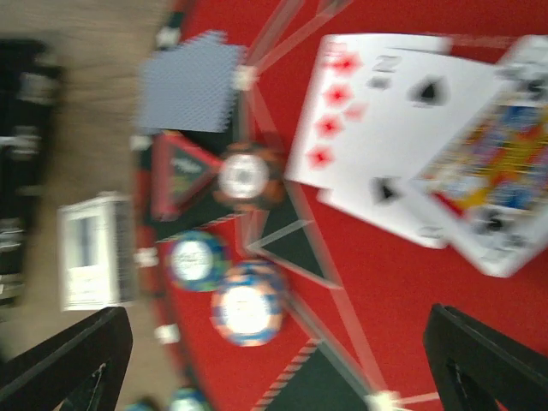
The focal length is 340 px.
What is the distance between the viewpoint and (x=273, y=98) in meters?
0.206

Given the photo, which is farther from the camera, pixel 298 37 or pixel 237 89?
pixel 237 89

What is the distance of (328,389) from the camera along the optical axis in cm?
17.8

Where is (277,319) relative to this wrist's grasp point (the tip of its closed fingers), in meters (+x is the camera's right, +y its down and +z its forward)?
(0.001, 0.028, 0.088)

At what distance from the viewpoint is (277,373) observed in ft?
0.636

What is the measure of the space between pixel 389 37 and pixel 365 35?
0.043 feet

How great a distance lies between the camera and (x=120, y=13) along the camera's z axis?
0.299 metres

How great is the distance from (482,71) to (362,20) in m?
0.068

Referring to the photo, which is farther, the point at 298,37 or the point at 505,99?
the point at 298,37

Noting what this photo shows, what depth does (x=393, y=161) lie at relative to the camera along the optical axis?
0.539 ft

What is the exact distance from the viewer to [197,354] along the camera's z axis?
0.740ft

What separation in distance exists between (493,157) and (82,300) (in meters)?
0.298

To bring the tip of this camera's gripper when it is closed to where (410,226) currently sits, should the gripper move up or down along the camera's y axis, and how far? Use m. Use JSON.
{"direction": "up", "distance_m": 0.024}

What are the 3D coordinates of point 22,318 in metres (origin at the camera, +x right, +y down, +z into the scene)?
(-0.271, 0.123, 0.359)

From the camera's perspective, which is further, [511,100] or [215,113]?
[215,113]

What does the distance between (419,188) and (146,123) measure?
200 mm

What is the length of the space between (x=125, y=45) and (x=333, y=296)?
274mm

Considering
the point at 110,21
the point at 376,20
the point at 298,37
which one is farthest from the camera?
the point at 110,21

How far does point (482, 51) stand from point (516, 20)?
0.63 inches

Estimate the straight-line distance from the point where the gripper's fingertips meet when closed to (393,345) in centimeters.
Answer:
9.5

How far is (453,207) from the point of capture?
15.0cm

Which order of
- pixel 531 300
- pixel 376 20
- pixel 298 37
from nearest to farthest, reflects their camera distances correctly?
pixel 531 300, pixel 376 20, pixel 298 37

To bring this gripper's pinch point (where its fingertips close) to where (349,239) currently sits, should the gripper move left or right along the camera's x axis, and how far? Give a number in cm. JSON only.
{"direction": "right", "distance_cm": 3.9}

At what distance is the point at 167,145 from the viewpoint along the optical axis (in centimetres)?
24.4

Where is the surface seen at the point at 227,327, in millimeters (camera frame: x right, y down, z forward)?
(-26, 71, 193)

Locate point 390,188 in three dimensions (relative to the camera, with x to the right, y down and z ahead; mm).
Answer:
(59, -8, 165)

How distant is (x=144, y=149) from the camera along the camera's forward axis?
0.873 ft
